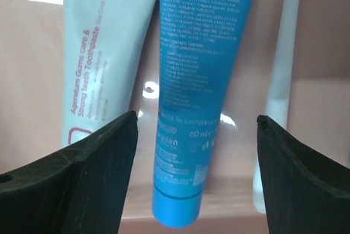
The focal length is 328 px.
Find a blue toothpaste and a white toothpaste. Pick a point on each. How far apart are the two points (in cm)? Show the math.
Blue toothpaste: at (206, 44), depth: about 15.1 cm
White toothpaste: at (109, 28), depth: about 15.4 cm
Gap across the image: about 4.6 cm
Depth gap = 15.4 - 15.1 = 0.3 cm
Distance = sqrt(gap across the image^2 + depth gap^2) = sqrt(4.6^2 + 0.3^2) = 4.6 cm
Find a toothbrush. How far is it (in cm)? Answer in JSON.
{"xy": [293, 21], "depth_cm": 15.3}
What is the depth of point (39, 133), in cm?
20.6
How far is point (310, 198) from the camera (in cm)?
6.9
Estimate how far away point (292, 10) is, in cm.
15.1
